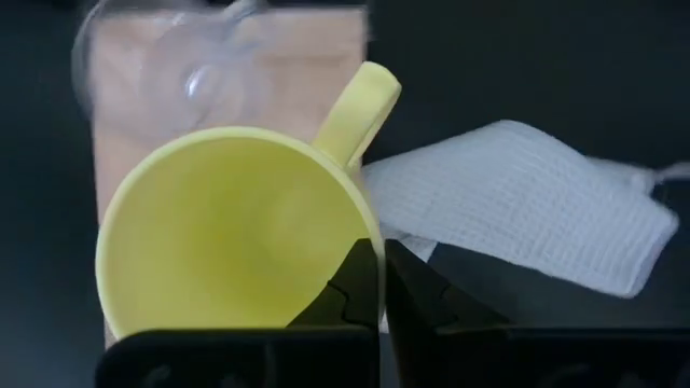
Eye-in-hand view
camera depth of point (672, 114) (centimetres): 26.4
viewer distance to point (444, 296) (centimetres): 6.9
point (601, 317) camera distance (centimetres): 28.2
camera range to point (490, 80) (centimetres): 27.2
